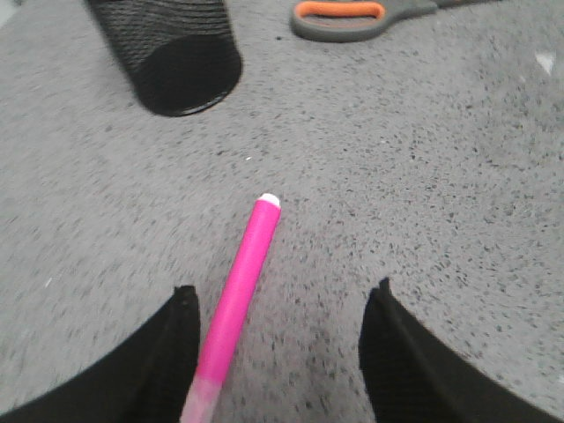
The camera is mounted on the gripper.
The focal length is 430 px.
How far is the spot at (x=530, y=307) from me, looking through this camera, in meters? Approx. 0.204 meters.
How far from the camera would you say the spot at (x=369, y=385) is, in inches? Approx. 4.2 inches.
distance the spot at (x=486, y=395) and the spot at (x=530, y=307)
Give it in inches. Approx. 6.3 inches.
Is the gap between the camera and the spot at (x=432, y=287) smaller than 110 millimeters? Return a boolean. False
